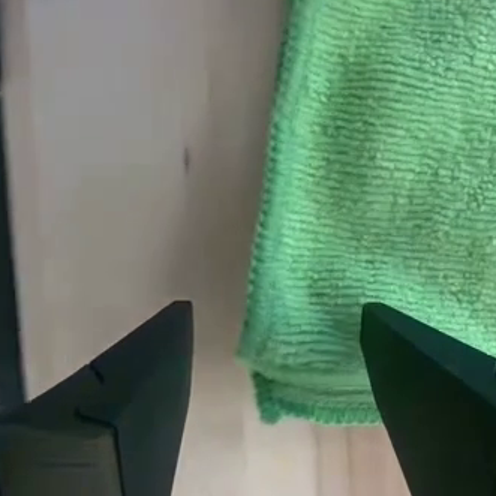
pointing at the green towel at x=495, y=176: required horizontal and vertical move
5.1 cm to the right, 2.9 cm up.
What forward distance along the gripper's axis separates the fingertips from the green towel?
About 2.0 cm.
